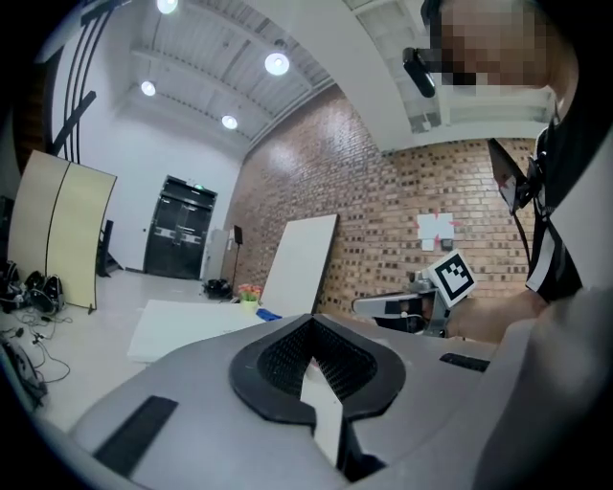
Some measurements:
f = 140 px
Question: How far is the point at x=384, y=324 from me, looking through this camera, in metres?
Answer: 0.218 metres

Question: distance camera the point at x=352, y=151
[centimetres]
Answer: 171.4 centimetres

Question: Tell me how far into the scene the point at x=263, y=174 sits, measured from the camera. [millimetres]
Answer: 3455 millimetres

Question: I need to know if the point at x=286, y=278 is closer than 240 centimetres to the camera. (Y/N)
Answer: Y

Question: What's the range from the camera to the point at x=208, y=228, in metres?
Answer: 4.656 metres

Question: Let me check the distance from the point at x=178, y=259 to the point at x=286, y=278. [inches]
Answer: 185.0 inches

